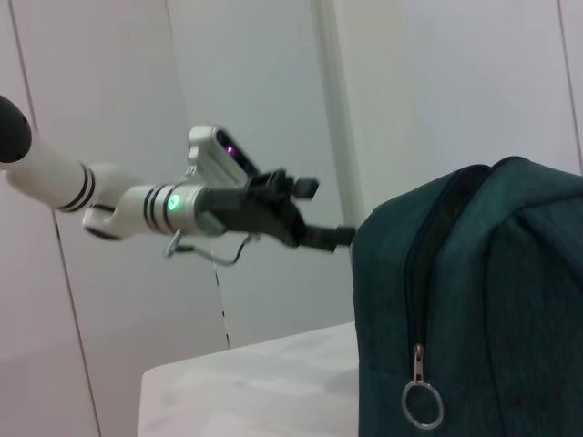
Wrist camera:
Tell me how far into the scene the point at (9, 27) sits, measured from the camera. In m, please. ~1.37 meters
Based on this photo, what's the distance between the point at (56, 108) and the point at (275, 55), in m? ~0.57 meters
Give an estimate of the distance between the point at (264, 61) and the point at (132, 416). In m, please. ~0.97 meters
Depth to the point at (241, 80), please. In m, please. ~1.41 meters
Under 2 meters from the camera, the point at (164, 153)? yes
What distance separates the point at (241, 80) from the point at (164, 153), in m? ~0.28 meters
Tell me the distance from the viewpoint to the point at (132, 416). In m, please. ~1.43 meters
